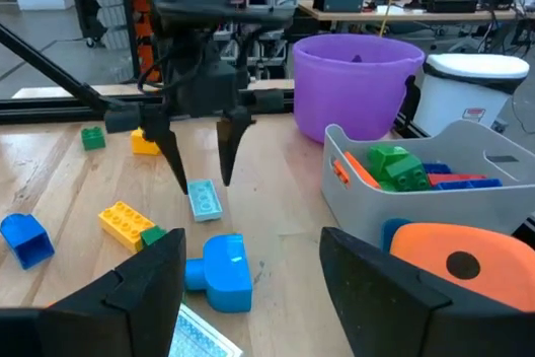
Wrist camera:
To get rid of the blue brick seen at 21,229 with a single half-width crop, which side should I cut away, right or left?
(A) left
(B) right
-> A
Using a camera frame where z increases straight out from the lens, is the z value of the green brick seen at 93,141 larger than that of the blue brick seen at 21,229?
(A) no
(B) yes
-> B
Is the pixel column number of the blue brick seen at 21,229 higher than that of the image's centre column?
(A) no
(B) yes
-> A
